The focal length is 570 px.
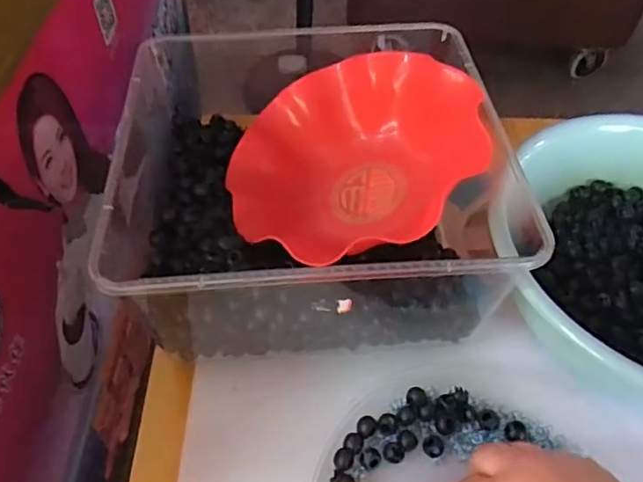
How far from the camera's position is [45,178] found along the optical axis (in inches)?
22.76

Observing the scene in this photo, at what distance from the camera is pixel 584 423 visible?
1.544ft

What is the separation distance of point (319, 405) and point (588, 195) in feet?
1.14

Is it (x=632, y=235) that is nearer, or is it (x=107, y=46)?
(x=632, y=235)

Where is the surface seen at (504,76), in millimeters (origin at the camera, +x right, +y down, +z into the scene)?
(619, -556, 1965)

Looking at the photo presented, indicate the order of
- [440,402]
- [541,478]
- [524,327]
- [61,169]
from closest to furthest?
[541,478] → [440,402] → [524,327] → [61,169]

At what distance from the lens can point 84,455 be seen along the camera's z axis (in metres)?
0.71

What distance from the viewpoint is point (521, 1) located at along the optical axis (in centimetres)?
174.7

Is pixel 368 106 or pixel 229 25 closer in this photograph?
pixel 368 106

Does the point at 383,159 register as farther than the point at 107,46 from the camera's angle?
No

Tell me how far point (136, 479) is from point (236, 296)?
15.8cm

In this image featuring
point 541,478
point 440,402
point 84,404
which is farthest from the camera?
point 84,404

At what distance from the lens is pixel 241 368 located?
0.48 metres

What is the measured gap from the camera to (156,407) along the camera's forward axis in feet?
1.53

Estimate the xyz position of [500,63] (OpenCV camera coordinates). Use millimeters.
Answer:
(602, -595, 1947)

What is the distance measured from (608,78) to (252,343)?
1662 millimetres

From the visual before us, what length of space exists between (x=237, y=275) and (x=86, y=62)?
19.25 inches

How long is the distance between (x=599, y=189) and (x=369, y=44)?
1.13 metres

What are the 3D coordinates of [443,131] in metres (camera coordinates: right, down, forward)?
(0.112, -0.101, 0.532)

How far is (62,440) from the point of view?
642 millimetres

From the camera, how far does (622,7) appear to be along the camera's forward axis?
153.2 cm

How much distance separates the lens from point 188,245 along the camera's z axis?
46.3cm

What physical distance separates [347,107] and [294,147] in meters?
0.07
